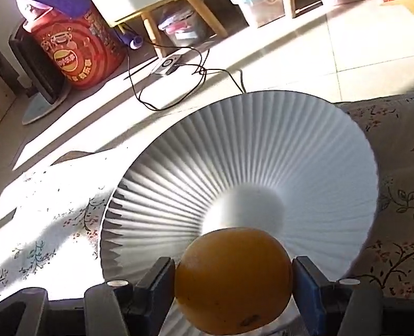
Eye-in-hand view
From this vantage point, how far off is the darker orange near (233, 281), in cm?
Depth: 12.8 centimeters.
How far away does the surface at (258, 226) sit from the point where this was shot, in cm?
About 28.0 centimeters from the camera.
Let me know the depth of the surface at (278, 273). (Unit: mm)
About 130 millimeters.
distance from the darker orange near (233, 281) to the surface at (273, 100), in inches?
Straight line: 8.3 inches.
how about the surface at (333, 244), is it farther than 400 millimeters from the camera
no
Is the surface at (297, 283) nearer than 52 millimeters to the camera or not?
no
